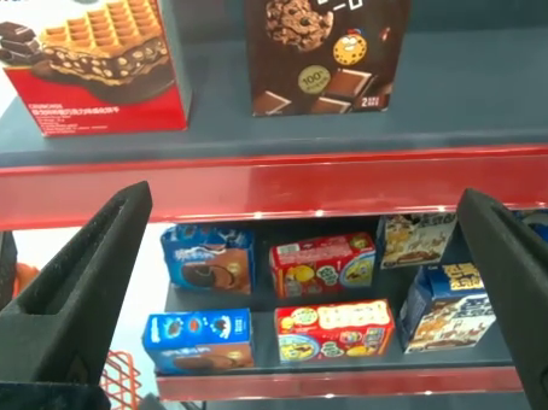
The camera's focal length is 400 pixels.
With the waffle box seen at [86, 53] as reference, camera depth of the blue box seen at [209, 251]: farther.
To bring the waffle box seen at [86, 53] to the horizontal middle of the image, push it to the right.
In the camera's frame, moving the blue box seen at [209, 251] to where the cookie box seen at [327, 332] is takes 6.4 in to the right, 3.9 in down and 3.0 in back.
